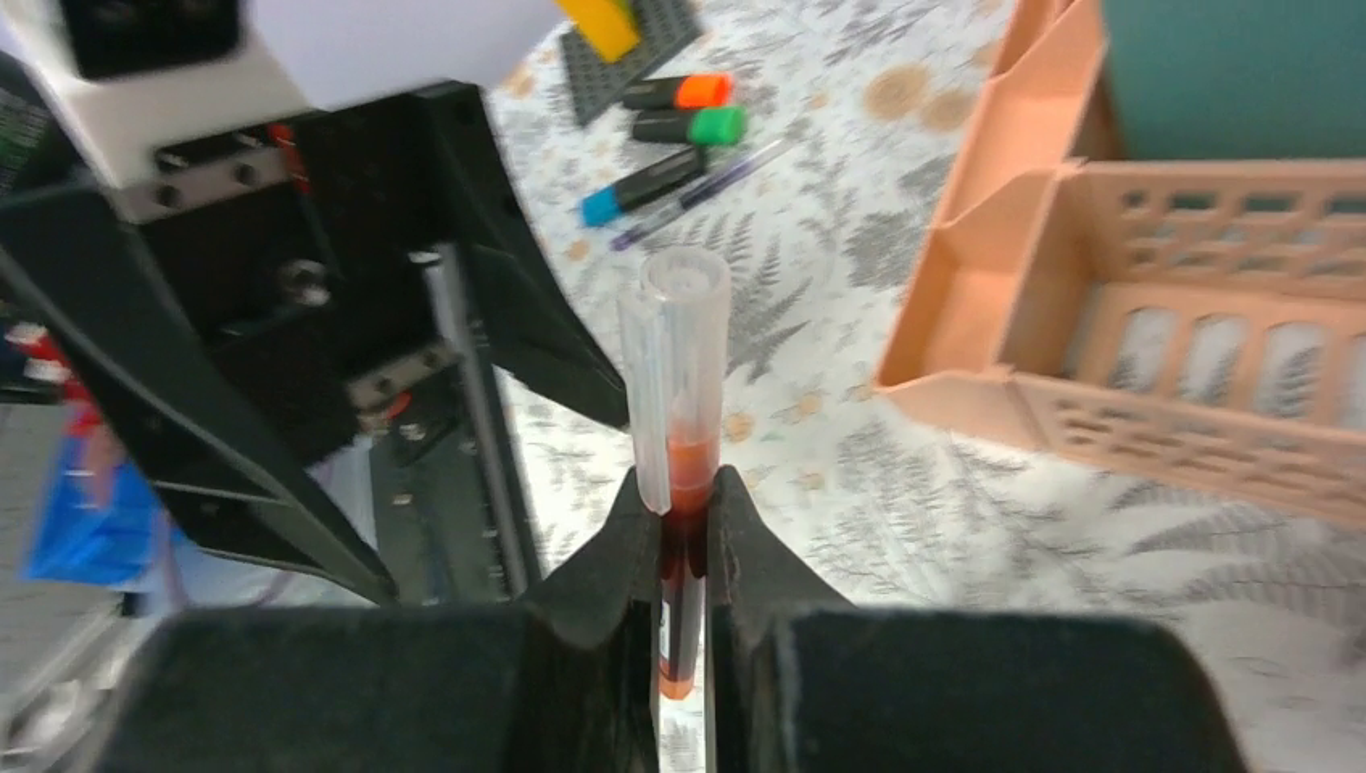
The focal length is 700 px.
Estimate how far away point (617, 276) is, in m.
0.495
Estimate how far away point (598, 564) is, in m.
0.090
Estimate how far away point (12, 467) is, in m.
1.945
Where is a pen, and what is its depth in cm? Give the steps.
Pixel: (741, 168)
Endpoints: (611, 247), (784, 141)
Size in the image = sqrt((784 - 611)**2 + (247 - 141)**2) = 203 px
True size ~ 14.3 cm
Depth = focal length * true size / size in the image = 700 * 14.3 / 203 = 49.3 cm
